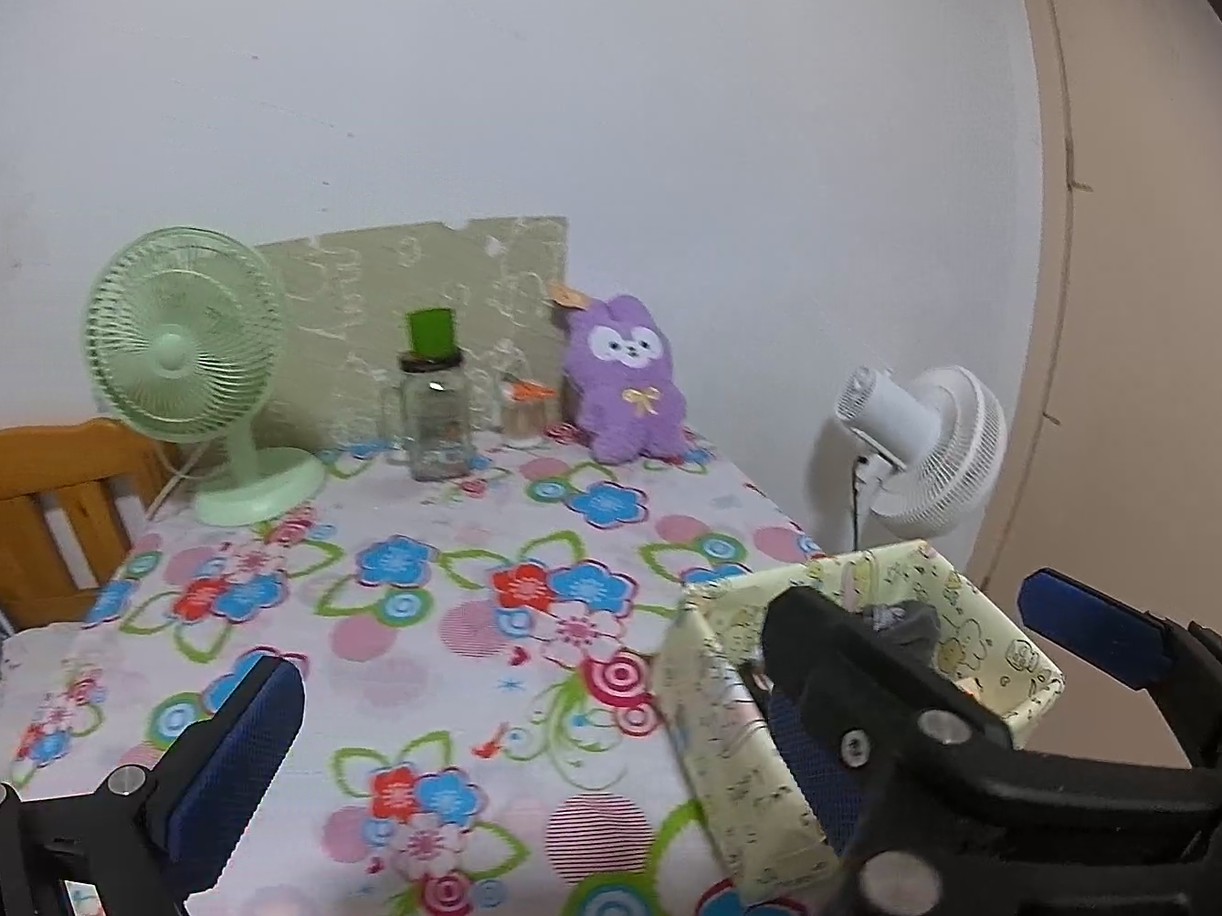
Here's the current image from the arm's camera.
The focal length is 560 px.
(1) Do you think the purple plush bunny or the yellow cartoon-print fabric box is closer to the camera?
Solution: yellow cartoon-print fabric box
(2) Would the purple plush bunny go between two walls 70 mm apart? True or false?
Solution: false
(3) Quick one: depth of the green desk fan? [mm] Leave out the unit.
Solution: 410
